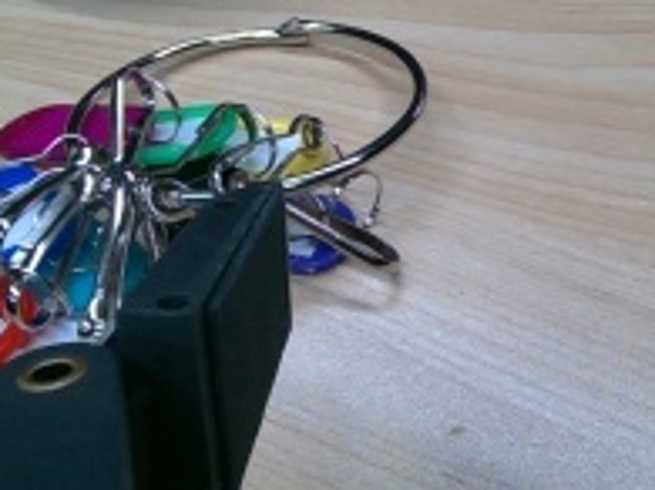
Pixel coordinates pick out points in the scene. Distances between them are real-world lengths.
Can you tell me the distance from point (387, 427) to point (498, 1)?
142mm

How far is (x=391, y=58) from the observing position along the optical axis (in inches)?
8.13

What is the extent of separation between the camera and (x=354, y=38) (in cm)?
21.4

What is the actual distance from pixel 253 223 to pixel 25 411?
35mm

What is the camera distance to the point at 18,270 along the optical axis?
0.154 metres

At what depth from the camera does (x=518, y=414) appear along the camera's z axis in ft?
0.448

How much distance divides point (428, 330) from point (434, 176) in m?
0.044

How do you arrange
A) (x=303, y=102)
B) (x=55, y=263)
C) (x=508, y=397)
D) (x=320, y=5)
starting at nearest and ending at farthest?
(x=508, y=397) < (x=55, y=263) < (x=303, y=102) < (x=320, y=5)

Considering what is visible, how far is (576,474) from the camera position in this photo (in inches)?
5.04

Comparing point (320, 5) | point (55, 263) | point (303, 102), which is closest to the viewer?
point (55, 263)

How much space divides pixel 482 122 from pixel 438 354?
0.227 ft

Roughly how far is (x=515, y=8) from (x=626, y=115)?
2.19 inches

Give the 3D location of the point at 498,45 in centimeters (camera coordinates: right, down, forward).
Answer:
(5.0, -5.8, 20.5)

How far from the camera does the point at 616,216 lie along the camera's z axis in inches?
6.37

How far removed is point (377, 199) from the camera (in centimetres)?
17.1

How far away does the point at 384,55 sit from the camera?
208 mm

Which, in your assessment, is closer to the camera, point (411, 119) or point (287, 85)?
point (411, 119)

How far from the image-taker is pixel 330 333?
15.3 cm

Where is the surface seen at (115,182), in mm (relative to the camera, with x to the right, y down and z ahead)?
(-44, -14, 163)

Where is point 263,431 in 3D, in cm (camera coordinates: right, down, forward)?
(-1.1, 3.5, 14.2)

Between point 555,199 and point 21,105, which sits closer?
point 555,199

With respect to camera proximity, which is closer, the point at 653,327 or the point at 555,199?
the point at 653,327
